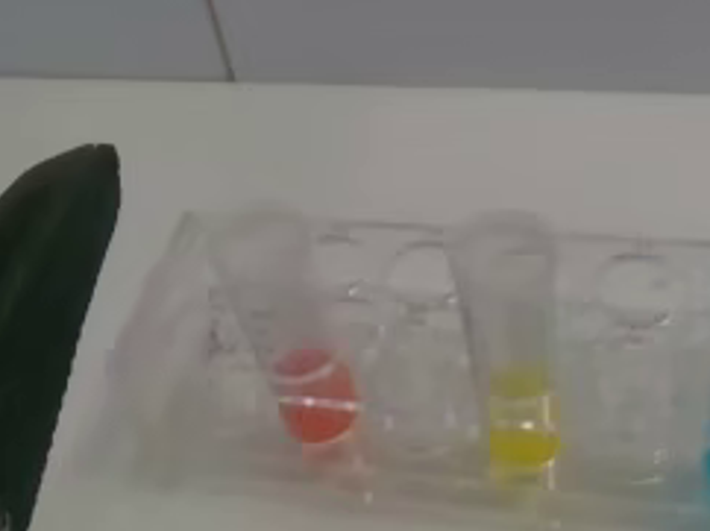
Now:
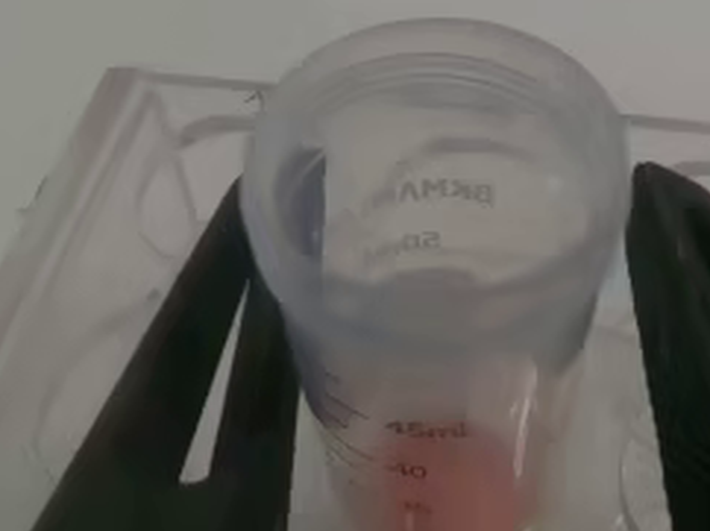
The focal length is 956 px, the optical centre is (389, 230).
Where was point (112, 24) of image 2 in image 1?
[186, 179]
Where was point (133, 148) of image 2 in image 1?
[196, 246]
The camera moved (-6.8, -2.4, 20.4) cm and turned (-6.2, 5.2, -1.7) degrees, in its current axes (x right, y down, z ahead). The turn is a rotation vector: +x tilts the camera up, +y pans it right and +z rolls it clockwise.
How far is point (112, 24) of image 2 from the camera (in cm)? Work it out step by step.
Same point in image 1: (186, 179)
Lens distortion: small
Without the rotation = (186, 179) rotated by (6.2, -5.2, 1.7) degrees = (93, 64)
Parallax in y = 64 - 24 = 40 px
Pixels from centre = 64 - 230 = -166 px
Depth = (focal length * move down - pixels from centre * move ahead) / parallax = (956 * (-2.4) - (-166) * 20.4) / 40 = (-2294.4 - (-3386.4)) / 40 = 1092 / 40 = 27.3 cm
